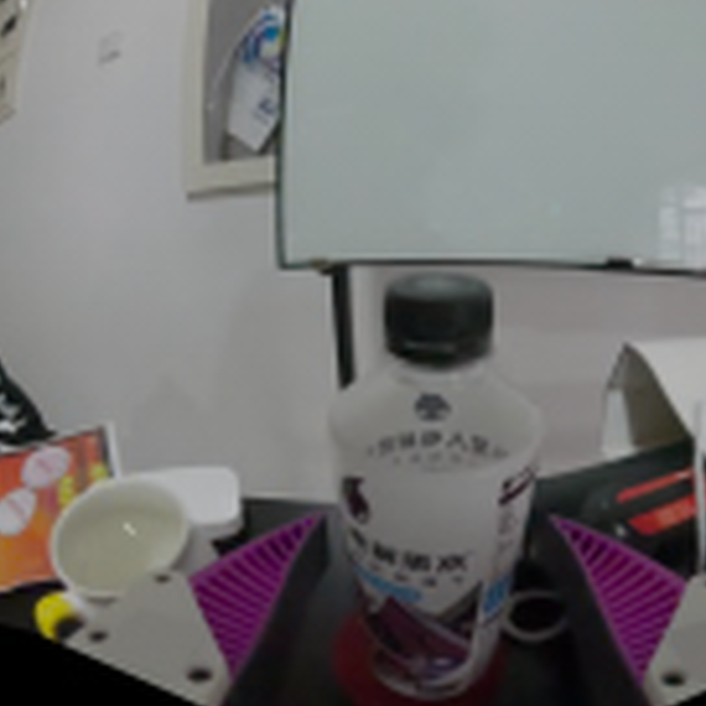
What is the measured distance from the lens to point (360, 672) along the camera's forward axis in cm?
19.0

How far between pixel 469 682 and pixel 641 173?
0.556 m

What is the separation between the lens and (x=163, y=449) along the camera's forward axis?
4.146ft

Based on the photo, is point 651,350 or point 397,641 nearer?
point 397,641

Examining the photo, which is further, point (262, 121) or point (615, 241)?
point (262, 121)

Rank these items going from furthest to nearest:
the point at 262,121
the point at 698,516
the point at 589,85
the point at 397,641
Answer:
the point at 262,121
the point at 589,85
the point at 698,516
the point at 397,641

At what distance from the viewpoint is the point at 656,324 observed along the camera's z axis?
90.5cm

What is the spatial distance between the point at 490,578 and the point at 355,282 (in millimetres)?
880

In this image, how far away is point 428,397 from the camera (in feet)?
0.374

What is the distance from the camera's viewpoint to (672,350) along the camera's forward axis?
28.1 centimetres

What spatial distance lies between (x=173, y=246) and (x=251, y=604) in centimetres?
105.4

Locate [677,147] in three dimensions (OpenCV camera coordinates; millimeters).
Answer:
(398, -268, 423)

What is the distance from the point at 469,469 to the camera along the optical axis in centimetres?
10.7

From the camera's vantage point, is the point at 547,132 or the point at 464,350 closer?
the point at 464,350

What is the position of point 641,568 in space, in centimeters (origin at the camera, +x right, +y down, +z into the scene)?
(7.8, 6.2, 9.9)

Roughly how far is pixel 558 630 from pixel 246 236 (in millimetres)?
959

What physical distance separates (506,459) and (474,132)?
1.523 ft

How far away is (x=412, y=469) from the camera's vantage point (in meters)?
0.109

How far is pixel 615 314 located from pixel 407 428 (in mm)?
995

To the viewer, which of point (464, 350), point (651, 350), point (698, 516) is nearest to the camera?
point (464, 350)

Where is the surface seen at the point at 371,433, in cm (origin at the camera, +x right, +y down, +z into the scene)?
(0.4, 2.1, 11.6)

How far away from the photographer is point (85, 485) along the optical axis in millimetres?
332

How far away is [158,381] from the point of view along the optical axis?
3.840 feet
